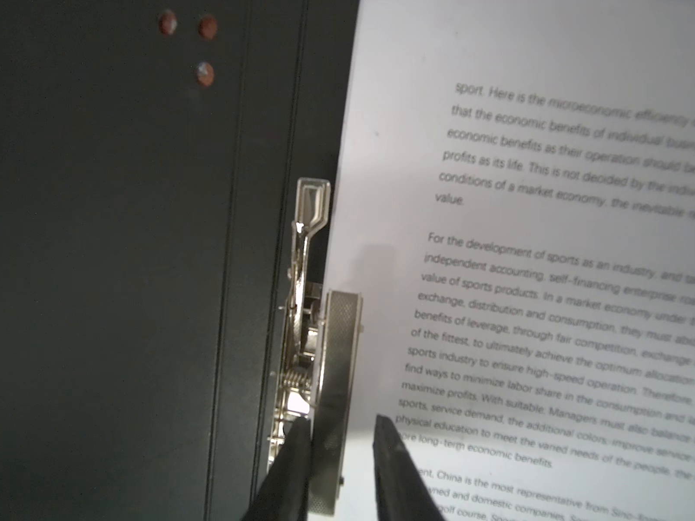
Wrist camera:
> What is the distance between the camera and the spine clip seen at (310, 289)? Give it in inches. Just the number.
4.3
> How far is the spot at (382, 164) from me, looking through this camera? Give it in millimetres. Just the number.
103
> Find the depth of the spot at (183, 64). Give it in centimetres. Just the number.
10.5
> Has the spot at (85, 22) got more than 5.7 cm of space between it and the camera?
Yes
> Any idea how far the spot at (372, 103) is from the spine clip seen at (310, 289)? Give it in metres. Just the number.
0.064
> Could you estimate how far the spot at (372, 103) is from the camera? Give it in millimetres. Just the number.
101
